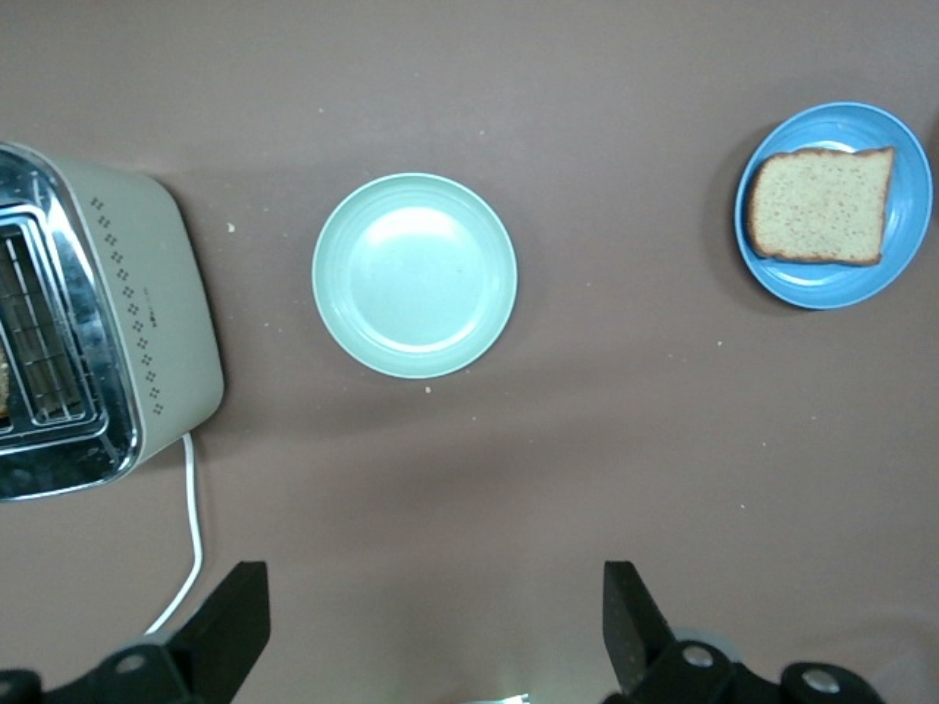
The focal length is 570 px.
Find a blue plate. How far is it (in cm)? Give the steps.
Location: (837, 125)
Edges: (758, 280), (909, 130)
Span in pixels = sqrt((909 - 758)^2 + (280 - 130)^2) = 213 px
Actual span: about 19.8 cm
Distance from the camera = focal length * actual span / span in pixels = 570 * 19.8 / 213 = 53.0 cm
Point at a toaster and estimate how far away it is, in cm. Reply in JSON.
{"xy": [109, 351], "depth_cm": 40.1}
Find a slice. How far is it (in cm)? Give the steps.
Location: (816, 204)
Edges: (749, 199), (885, 206)
Span in pixels = sqrt((885 - 749)^2 + (206 - 199)^2) = 136 px
Actual span: about 13.7 cm
Distance from the camera = focal length * actual span / span in pixels = 570 * 13.7 / 136 = 57.4 cm
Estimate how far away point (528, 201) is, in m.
0.568
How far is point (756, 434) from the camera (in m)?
0.625
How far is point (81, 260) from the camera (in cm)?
38.6
